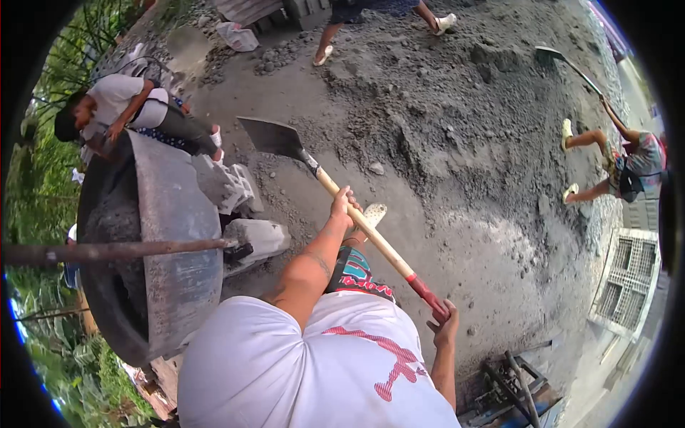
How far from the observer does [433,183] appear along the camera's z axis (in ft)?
4.607

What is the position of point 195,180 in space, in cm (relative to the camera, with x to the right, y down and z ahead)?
(-73.7, -21.2, 94.0)

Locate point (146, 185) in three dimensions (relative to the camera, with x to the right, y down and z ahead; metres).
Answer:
(-0.700, -0.131, 0.563)

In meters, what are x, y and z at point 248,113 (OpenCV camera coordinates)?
(-0.842, -0.994, 1.727)

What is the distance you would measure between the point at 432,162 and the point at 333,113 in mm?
832

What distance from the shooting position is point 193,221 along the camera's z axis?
0.831 m

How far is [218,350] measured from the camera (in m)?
0.127

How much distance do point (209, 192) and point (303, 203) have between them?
689mm

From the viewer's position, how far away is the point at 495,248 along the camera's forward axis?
1388mm

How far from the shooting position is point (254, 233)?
1059 mm

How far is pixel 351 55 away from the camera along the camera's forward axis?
153.7cm

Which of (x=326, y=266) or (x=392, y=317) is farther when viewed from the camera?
(x=326, y=266)

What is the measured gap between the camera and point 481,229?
1.407 meters

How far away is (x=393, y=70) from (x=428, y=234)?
4.308ft

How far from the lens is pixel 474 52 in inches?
41.23

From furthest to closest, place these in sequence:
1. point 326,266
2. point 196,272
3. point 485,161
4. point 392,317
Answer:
point 485,161, point 196,272, point 326,266, point 392,317

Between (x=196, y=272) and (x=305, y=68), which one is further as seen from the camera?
(x=305, y=68)

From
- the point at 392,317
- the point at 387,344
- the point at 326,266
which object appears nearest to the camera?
the point at 387,344

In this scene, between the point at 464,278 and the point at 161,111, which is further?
the point at 464,278

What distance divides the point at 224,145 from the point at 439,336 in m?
2.101

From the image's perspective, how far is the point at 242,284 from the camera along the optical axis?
166.7 cm

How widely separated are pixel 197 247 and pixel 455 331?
2.980 feet

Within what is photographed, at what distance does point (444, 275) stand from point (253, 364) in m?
1.529
